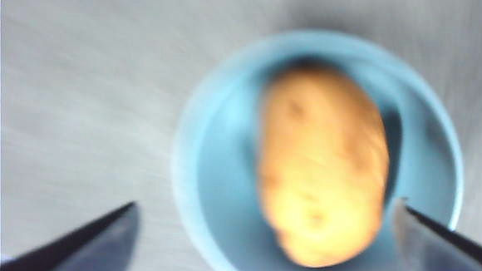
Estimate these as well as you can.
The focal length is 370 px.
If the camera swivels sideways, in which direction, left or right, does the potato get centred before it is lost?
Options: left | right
right
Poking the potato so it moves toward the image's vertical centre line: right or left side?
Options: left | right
right
